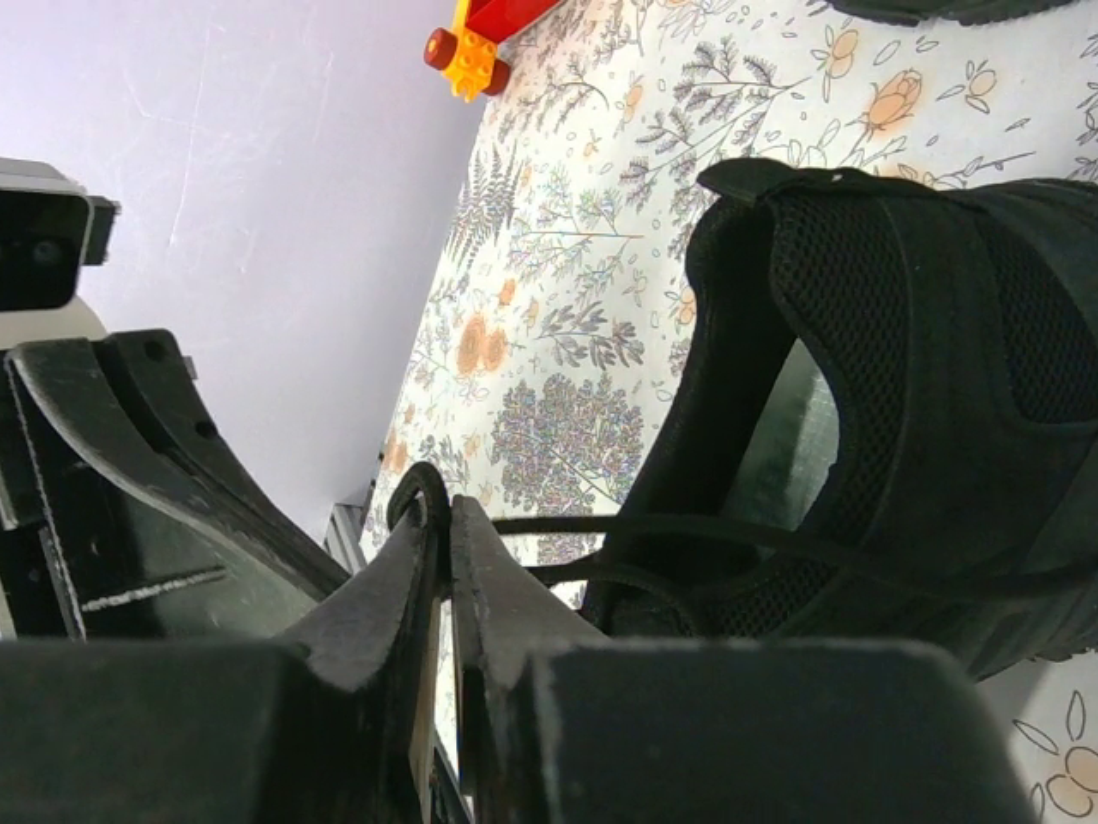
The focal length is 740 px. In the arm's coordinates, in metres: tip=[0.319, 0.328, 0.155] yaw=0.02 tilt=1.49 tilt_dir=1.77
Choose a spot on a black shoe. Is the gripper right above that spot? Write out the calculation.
Black shoe: pixel (970, 304)
Going straight down, the gripper lands at: (679, 550)
Offset right in the picture ≈ 0.071 m
Offset up in the picture ≈ 0.024 m
Picture right, in the arm's axes = (cos(yaw), sin(yaw)) = (cos(0.02), sin(0.02)) = (1.000, 0.020)
Picture up, in the arm's axes = (-sin(yaw), cos(yaw)) = (-0.020, 1.000)
Move = offset right × picture right + offset up × picture up = 0.071 × (1.000, 0.020) + 0.024 × (-0.020, 1.000) = (0.071, 0.025) m
Goal = tip + move = (0.319, 0.328) + (0.071, 0.025) = (0.390, 0.353) m
Distance to move = √(0.071² + 0.025²) = 0.075 m
Lined up (within 0.02 m)? 0.075 ≥ 0.02, so no
